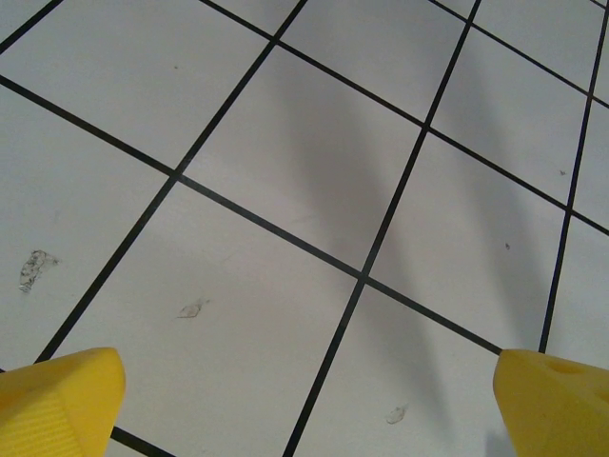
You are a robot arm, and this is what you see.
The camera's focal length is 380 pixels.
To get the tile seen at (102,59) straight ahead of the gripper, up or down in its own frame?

The gripper should go up.

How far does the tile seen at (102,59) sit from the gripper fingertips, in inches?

The tile seen at (102,59) is 7.1 in away.

